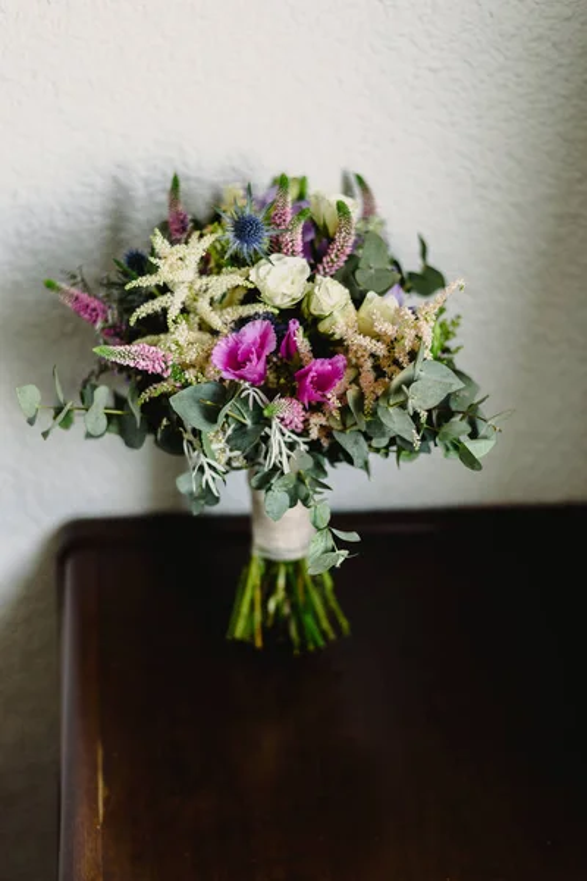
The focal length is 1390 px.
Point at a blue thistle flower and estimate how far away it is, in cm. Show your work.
Location: (248, 229)
Edge pixels: (247, 188), (251, 262)
Span in pixels = √((251 − 247)² + (262 − 188)²) = 74 px
True span ≈ 5.7 cm
Distance = focal length × true span ÷ span in pixels = 1390 × 5.7 ÷ 74 = 107.1 cm
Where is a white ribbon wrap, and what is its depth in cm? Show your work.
Location: (281, 532)
Edge pixels: (253, 513), (307, 551)
Span in pixels = √((307 − 253)² + (551 − 513)²) = 66 px
True span ≈ 6.0 cm
Distance = focal length × true span ÷ span in pixels = 1390 × 6.0 ÷ 66 = 126.4 cm
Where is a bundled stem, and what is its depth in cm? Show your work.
Location: (286, 605)
Edge pixels: (237, 595), (347, 620)
Span in pixels = √((347 − 237)² + (620 − 595)²) = 113 px
True span ≈ 10.6 cm
Distance = focal length × true span ÷ span in pixels = 1390 × 10.6 ÷ 113 = 130.4 cm
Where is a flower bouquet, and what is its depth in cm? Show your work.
Location: (273, 373)
Edge pixels: (176, 179), (348, 629)
Span in pixels = √((348 − 176)² + (629 − 179)²) = 482 px
True span ≈ 38.1 cm
Distance = focal length × true span ÷ span in pixels = 1390 × 38.1 ÷ 482 = 109.9 cm
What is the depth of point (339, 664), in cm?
130.8
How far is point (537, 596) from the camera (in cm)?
142.1
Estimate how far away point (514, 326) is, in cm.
139.2
